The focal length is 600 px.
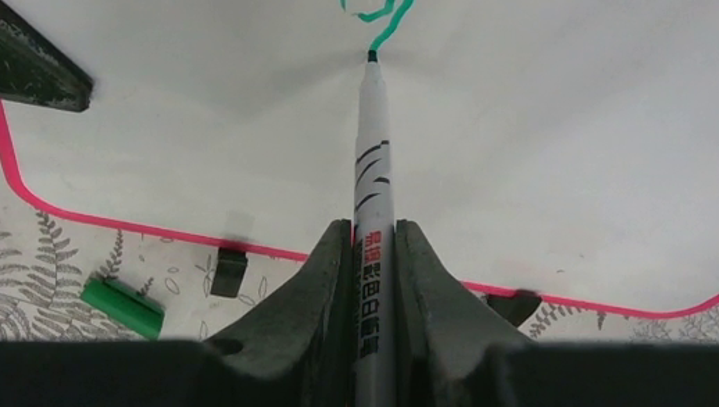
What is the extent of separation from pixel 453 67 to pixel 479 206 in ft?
0.262

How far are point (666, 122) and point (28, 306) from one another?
11.35 inches

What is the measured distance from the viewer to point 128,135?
0.730 feet

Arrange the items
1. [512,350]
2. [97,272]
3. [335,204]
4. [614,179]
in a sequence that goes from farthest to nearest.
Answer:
1. [97,272]
2. [335,204]
3. [614,179]
4. [512,350]

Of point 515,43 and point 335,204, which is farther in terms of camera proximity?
point 335,204

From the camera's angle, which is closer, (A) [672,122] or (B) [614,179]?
(A) [672,122]

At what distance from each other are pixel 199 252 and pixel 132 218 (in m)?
0.044

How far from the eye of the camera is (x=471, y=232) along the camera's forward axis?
0.267 meters

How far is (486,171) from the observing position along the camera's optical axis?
0.757ft

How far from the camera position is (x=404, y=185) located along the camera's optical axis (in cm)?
24.0

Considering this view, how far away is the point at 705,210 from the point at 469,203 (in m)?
0.099

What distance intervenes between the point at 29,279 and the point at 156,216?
0.249 ft

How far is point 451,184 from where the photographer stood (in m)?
0.239

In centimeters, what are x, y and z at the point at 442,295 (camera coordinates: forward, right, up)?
(9.7, 1.3, -1.4)

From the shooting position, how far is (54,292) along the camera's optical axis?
0.961 ft

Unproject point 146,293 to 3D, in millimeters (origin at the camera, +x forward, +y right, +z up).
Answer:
(302, -105, -44)

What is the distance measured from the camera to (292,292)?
100 mm

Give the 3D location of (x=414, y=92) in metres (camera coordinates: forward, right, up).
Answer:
(0.197, 0.018, 0.037)

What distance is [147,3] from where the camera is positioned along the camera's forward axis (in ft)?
0.563

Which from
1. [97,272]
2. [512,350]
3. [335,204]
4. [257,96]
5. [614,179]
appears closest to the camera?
[512,350]

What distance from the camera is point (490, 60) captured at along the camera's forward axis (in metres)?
0.184

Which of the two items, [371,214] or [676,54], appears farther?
[676,54]
